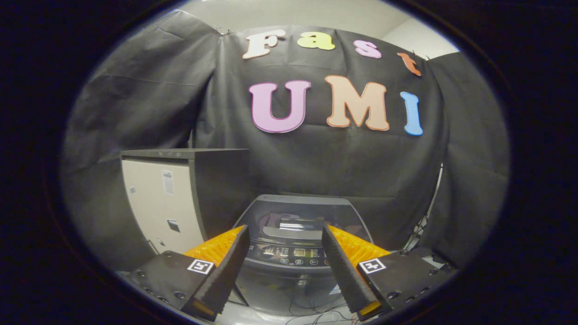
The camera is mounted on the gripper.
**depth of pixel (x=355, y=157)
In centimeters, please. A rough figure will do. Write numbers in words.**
sixty-five centimetres

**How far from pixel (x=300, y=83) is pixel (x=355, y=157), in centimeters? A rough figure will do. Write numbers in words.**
forty-seven centimetres

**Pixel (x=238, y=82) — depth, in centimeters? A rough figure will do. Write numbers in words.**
sixty-six centimetres

